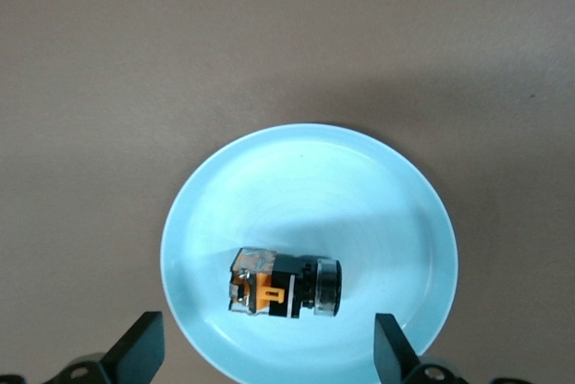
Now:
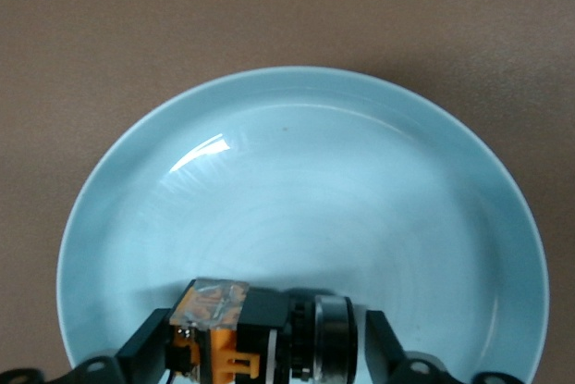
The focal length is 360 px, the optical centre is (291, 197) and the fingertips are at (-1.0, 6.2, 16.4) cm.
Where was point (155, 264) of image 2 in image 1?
[218, 237]
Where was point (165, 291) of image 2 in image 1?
[223, 254]
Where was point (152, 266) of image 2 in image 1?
[216, 239]
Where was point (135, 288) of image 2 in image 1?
[204, 251]
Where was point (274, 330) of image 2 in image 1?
[293, 275]
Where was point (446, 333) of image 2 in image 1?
[402, 284]
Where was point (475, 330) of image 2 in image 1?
[419, 282]
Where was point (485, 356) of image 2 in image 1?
[426, 295]
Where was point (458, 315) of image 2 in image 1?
[408, 272]
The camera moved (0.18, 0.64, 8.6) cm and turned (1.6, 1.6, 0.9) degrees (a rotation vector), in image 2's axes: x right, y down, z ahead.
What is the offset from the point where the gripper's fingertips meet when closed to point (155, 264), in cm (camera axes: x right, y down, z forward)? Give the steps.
In image 1: (218, 237)
Lens distortion: small
Corrected for the turn = (218, 237) rotated by (-1.6, -1.6, -0.9) degrees = (208, 249)
Shift in x = 208 - 155 = 53 px
Pixels from centre = 208 - 291 = -83 px
Depth = (focal length * move right - pixels from centre * move ahead) / shift = (360 * 0.18 - (-83) * 8.6) / 53 = (64.8 - (-713.8)) / 53 = 778.6 / 53 = 14.7 cm
Right of the camera = (x - centre x) * depth / focal length = (155 - 291) * 14.7 / 360 = -5.6 cm
Down from the camera = (y - centre y) * depth / focal length = (264 - 197) * 14.7 / 360 = 2.7 cm
From the fingertips = (right, down, depth) - fingertips = (-5.6, 2.7, 14.7) - (-1.0, 6.2, 16.4) = (-4.6, -3.5, -1.7) cm
Between the fingers? no
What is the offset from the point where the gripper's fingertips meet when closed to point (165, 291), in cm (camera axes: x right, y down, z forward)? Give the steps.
In image 1: (223, 254)
Lens distortion: small
Corrected for the turn = (223, 254) rotated by (-1.6, -1.6, -0.9) degrees = (213, 266)
Shift in x = 213 - 165 = 48 px
Pixels from centre = 213 - 291 = -78 px
Depth = (focal length * move right - pixels from centre * move ahead) / shift = (360 * 0.18 - (-78) * 8.6) / 48 = (64.8 - (-670.8)) / 48 = 735.6 / 48 = 15.3 cm
Right of the camera = (x - centre x) * depth / focal length = (165 - 291) * 15.3 / 360 = -5.4 cm
Down from the camera = (y - centre y) * depth / focal length = (291 - 197) * 15.3 / 360 = 4.0 cm
From the fingertips = (right, down, depth) - fingertips = (-5.4, 4.0, 15.3) - (-1.0, 6.2, 16.4) = (-4.4, -2.2, -1.1) cm
Between the fingers? no
